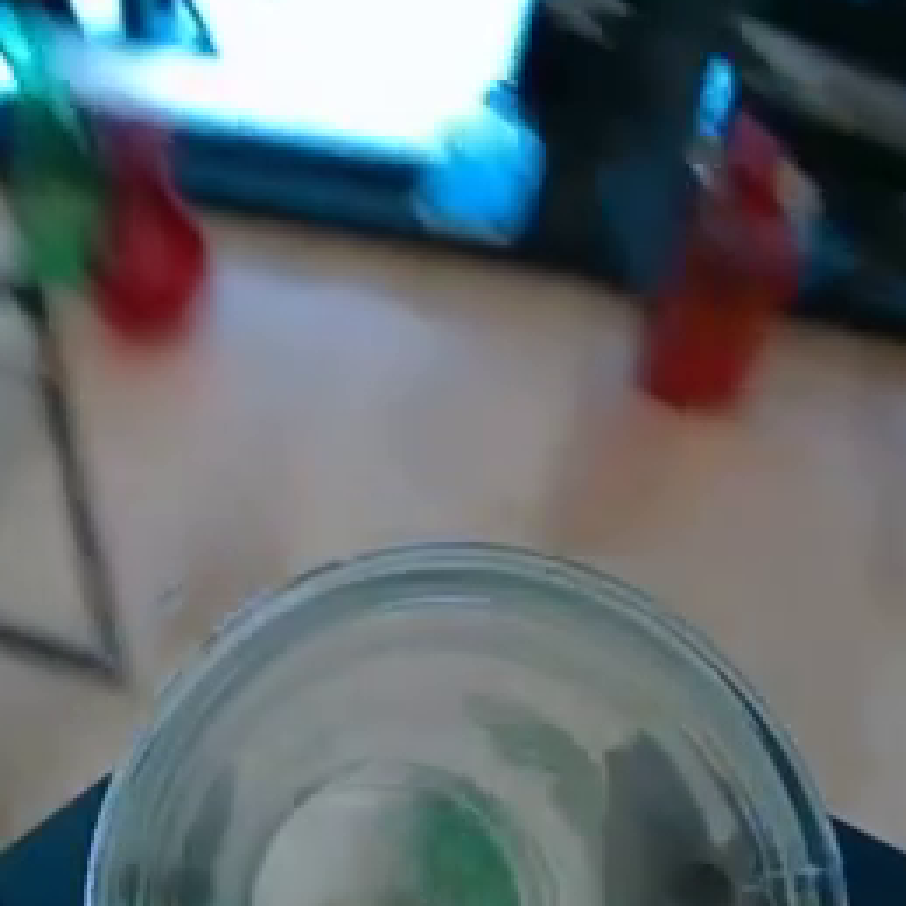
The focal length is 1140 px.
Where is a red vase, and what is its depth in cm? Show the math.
Location: (148, 267)
Endpoints: (144, 341), (158, 131)
Size in the image = sqrt((158 - 144)**2 + (341 - 131)**2) = 210 px
Real size ~ 10.2 cm
Distance from the camera = focal length * real size / size in the image = 1140 * 10.2 / 210 = 55.4 cm
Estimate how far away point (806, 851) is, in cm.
7.7
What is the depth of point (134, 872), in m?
0.076
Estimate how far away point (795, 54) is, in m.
0.234
